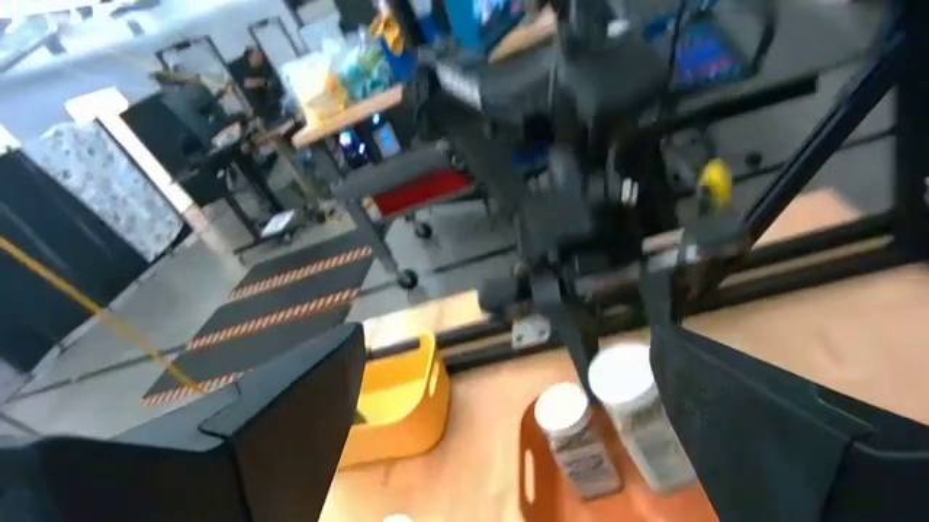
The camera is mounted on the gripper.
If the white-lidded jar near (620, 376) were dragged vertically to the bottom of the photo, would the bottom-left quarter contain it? no
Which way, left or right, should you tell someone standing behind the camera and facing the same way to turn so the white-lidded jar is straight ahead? right
